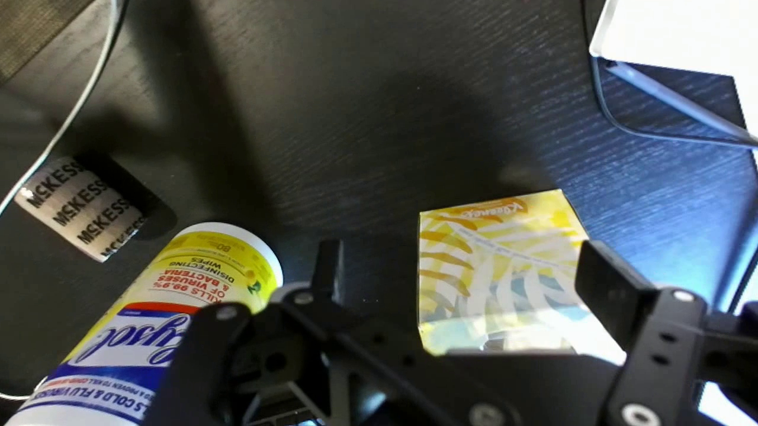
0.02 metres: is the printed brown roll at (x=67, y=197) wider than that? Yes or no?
Yes.
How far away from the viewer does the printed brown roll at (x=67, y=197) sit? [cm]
33.2 centimetres.
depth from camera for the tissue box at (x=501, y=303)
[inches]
9.6 inches.
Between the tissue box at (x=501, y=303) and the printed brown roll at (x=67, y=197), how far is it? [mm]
326 millimetres.
